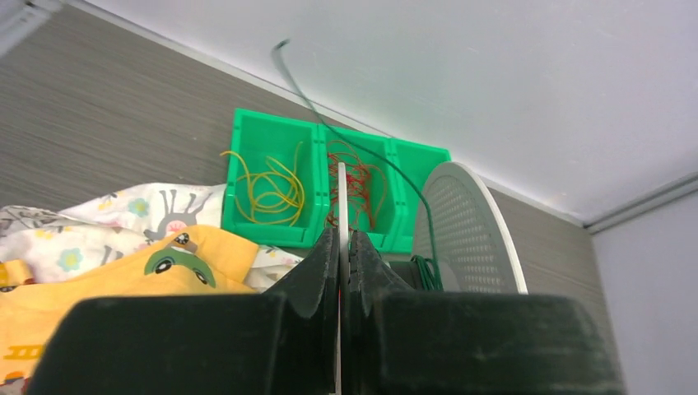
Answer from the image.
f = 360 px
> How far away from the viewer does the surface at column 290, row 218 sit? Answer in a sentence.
Its depth is about 51.8 centimetres.
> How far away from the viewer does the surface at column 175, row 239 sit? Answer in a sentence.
Its depth is about 39.6 centimetres.
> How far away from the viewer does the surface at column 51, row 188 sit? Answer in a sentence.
Its depth is about 42.9 centimetres.
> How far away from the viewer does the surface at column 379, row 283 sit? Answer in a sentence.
Its depth is about 9.1 centimetres.
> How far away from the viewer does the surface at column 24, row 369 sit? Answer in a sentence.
Its depth is about 31.5 centimetres.
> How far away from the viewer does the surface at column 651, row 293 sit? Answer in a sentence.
Its depth is about 66.6 centimetres.
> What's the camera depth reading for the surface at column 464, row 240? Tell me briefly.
Estimated at 17.4 centimetres.
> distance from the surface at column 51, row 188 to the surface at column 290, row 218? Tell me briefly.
Estimated: 29.5 centimetres.
